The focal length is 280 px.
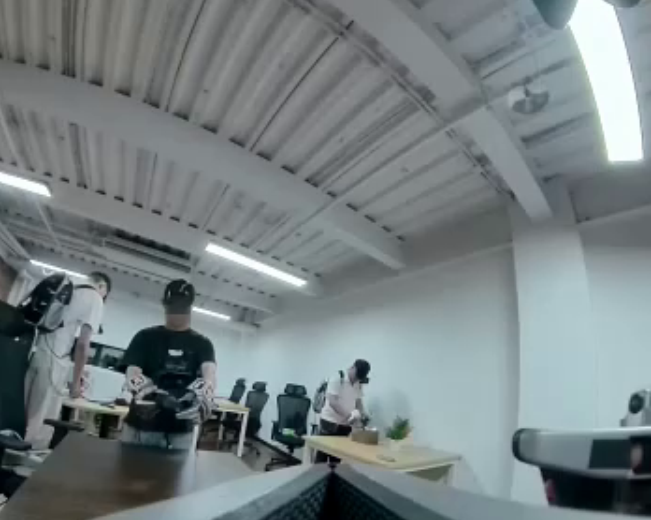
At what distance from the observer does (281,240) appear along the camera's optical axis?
346.0 cm

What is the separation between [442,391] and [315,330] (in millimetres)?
2240

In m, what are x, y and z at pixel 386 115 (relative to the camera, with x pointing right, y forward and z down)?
(0.421, 1.959, -1.039)

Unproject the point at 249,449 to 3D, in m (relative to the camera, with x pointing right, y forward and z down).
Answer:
(-1.172, 3.565, 2.825)

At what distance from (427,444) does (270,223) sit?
114.25 inches

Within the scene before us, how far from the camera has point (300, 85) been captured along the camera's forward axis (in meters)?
1.836

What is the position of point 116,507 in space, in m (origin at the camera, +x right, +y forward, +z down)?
(-0.523, 0.425, 0.574)

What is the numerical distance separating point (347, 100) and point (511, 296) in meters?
1.989

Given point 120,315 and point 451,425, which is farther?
point 120,315

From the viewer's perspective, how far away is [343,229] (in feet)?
8.942

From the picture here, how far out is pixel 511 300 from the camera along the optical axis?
2.130 meters

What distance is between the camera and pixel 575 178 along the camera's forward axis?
1.938 metres

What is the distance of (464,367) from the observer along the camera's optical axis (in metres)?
2.210

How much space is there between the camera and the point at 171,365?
4.071ft

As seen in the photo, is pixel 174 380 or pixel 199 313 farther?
pixel 199 313

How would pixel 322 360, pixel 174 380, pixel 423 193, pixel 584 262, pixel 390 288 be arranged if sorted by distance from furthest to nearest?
1. pixel 322 360
2. pixel 390 288
3. pixel 423 193
4. pixel 584 262
5. pixel 174 380

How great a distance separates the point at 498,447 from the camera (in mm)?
1675

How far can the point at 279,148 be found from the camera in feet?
7.759

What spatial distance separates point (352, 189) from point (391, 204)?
70.6cm

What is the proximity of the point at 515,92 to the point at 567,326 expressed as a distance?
1.488 meters

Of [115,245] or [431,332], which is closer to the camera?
[431,332]

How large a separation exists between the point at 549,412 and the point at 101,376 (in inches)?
128.98

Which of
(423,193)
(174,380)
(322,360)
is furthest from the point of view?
(322,360)
